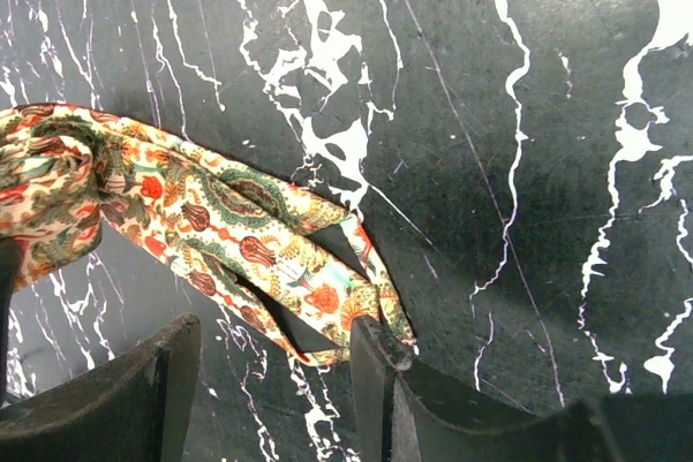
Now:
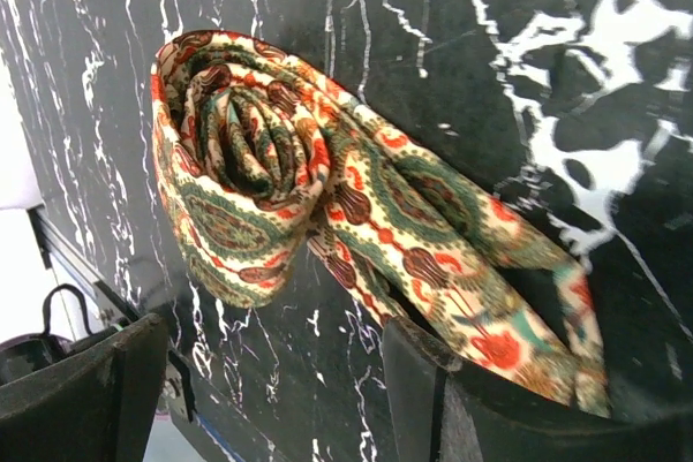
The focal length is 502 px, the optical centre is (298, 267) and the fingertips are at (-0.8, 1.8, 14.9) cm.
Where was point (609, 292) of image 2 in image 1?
[378, 229]
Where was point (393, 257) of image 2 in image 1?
[232, 250]
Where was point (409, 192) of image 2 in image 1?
[232, 194]
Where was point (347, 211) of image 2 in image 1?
[193, 223]
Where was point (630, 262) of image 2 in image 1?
[383, 203]
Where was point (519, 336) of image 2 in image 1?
[333, 282]
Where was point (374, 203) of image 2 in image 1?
[210, 210]
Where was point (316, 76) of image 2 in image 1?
[146, 129]
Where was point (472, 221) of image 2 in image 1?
[279, 205]
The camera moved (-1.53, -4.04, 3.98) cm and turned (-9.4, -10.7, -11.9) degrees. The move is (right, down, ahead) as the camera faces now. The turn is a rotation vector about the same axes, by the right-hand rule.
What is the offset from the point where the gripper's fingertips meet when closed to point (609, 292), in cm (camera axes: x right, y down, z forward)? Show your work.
Match in image 1: (378, 229)
Lens distortion: small
Without the rotation = (378, 229) rotated by (9.4, 10.7, 11.9) degrees = (497, 170)
Shift in y = 170 - 292 = -122 px
Pixels from centre = 170 - 267 = -97 px
Depth = (focal length * move down - pixels from centre * move ahead) / shift = (502 * (-4.04) - (-97) * 3.98) / (-122) = (-2028.08 - (-386.06)) / (-122) = -1642.02 / (-122) = 13.5 cm
Right of the camera = (x - centre x) * depth / focal length = (609 - 298) * 13.5 / 502 = 8.4 cm
Down from the camera = (y - centre y) * depth / focal length = (292 - 267) * 13.5 / 502 = 0.7 cm
Offset = (right, down, depth) - fingertips = (8.4, 0.7, 13.5) - (-0.8, 1.8, 14.9) = (9.2, -1.1, -1.4) cm
Would the fingertips close on that exact spot? no
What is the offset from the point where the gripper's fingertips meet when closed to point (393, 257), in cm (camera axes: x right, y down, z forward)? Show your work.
Match in image 1: (232, 250)
Lens distortion: small
Without the rotation = (232, 250) rotated by (9.4, 10.7, 11.9) degrees = (339, 163)
Shift in y = 163 - 257 = -94 px
Pixels from centre = 163 - 267 = -104 px
Depth = (focal length * move down - pixels from centre * move ahead) / shift = (502 * (-4.04) - (-104) * 3.98) / (-94) = (-2028.08 - (-413.92)) / (-94) = -1614.16 / (-94) = 17.2 cm
Right of the camera = (x - centre x) * depth / focal length = (393 - 298) * 17.2 / 502 = 3.3 cm
Down from the camera = (y - centre y) * depth / focal length = (257 - 267) * 17.2 / 502 = -0.3 cm
Offset = (right, down, depth) - fingertips = (3.3, -0.3, 17.2) - (-0.8, 1.8, 14.9) = (4.1, -2.1, 2.3) cm
Would the fingertips close on that exact spot? no
